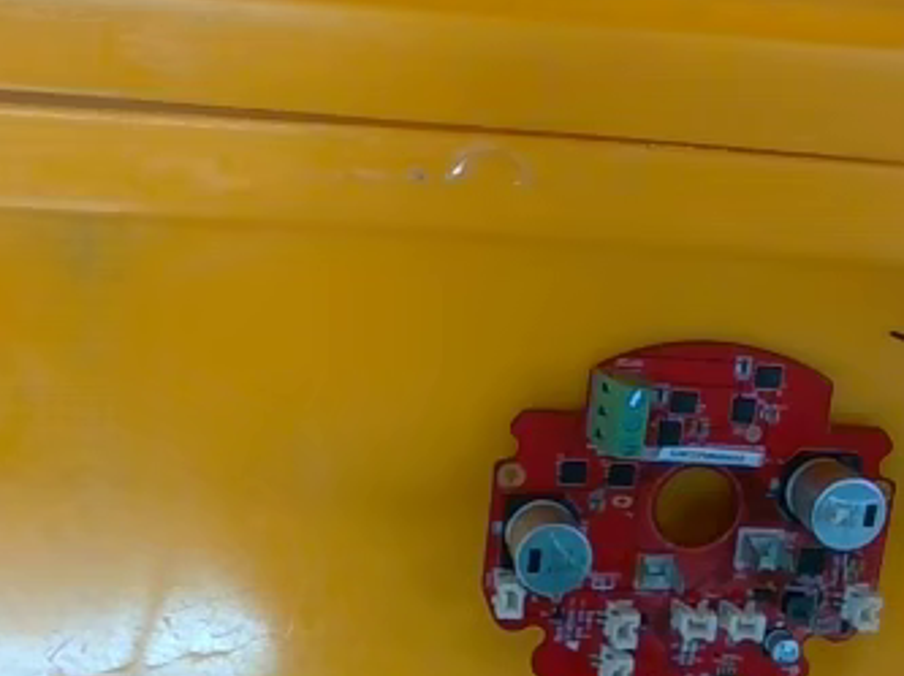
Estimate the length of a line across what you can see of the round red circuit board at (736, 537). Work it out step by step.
Actual size ~ 9.1 cm
Edge pixels: (489, 515), (884, 551)
Size in the image = sqrt((884 - 489)**2 + (551 - 515)**2) = 397 px
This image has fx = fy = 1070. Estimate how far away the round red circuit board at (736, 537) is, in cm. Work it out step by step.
Distance from the camera = focal length * actual size / size in the image = 1070 * 9.1 / 397 = 24.5 cm
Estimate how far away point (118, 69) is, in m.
0.14
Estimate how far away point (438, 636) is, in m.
0.26
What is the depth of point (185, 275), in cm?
22.1
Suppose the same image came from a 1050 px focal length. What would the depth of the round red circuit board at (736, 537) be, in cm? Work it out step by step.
Distance from the camera = focal length * actual size / size in the image = 1050 * 9.1 / 397 = 24.1 cm
